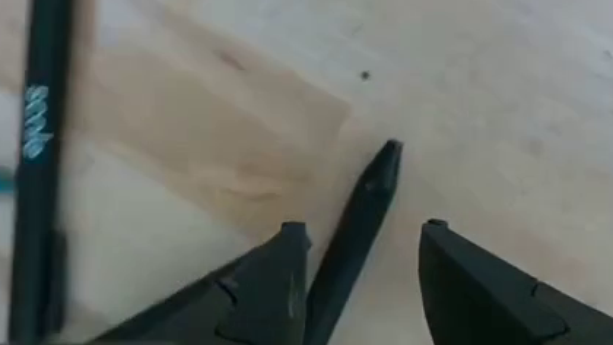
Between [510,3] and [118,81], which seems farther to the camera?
[118,81]

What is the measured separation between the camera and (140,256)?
0.471 feet

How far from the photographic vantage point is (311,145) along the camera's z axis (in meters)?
0.130

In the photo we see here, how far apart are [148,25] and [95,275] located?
0.076 meters

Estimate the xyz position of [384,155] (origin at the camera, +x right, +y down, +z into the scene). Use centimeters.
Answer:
(2.0, -0.4, 11.8)

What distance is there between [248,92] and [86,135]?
51mm

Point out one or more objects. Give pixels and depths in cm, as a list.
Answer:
- black pen (361, 205): 11.7 cm

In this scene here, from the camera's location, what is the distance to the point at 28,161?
134 mm

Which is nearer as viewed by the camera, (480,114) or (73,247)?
(480,114)

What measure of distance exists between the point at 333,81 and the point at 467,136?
0.125 feet

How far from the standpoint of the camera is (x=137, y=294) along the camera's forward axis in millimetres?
145

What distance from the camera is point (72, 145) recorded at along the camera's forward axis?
14.3 cm

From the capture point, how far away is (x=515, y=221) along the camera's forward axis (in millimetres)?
123

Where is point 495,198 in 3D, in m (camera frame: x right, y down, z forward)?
(0.050, 0.007, 0.123)

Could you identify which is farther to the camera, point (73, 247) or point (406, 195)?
point (73, 247)

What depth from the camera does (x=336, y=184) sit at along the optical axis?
130 millimetres

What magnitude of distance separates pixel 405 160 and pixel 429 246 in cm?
3.6

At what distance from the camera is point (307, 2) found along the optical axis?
0.411 feet
